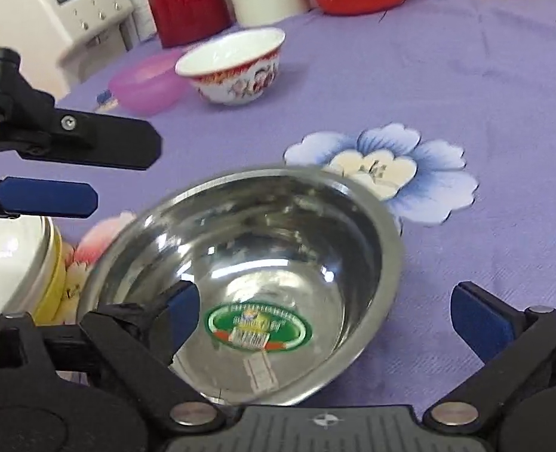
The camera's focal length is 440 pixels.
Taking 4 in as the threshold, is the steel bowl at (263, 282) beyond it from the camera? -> yes
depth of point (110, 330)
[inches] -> 3.3 in.
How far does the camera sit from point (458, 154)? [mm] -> Somewhere near 273 mm.
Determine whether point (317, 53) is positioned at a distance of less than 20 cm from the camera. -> no
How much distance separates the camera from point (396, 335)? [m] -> Close to 0.187 m.
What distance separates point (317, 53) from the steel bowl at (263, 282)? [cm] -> 35.5 cm
